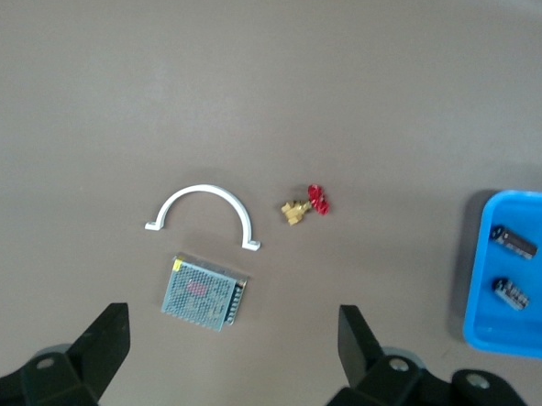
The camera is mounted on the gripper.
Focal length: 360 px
the white curved clamp distance along gripper axis (metres): 0.428
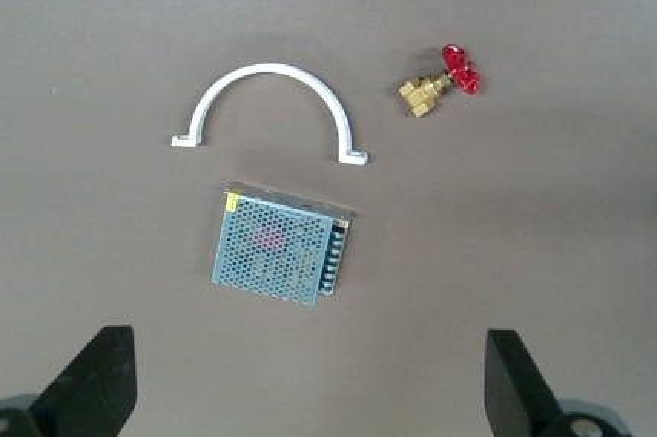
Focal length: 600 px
the red-handled brass valve at <422, 91> distance along gripper axis (metres): 0.421
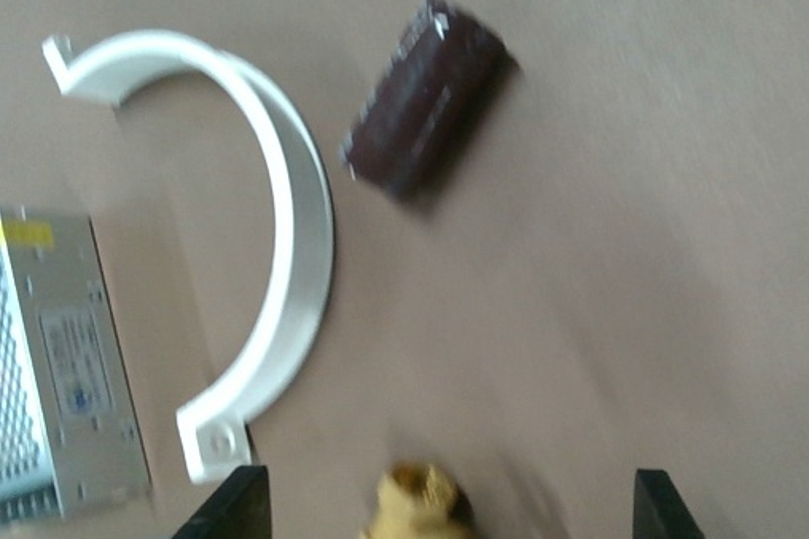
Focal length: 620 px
the dark brown electrolytic capacitor distance along gripper axis (metres): 0.037
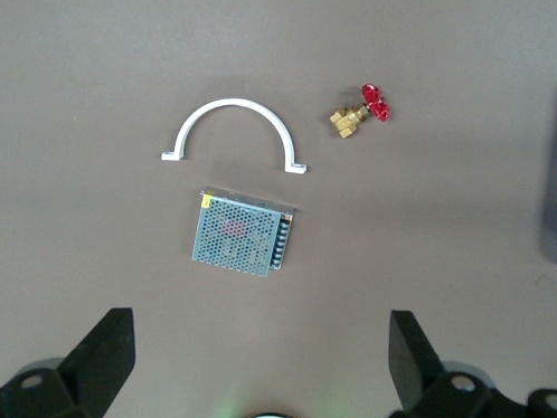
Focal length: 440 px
the red valve at <378, 108> distance along gripper axis (metres): 0.391
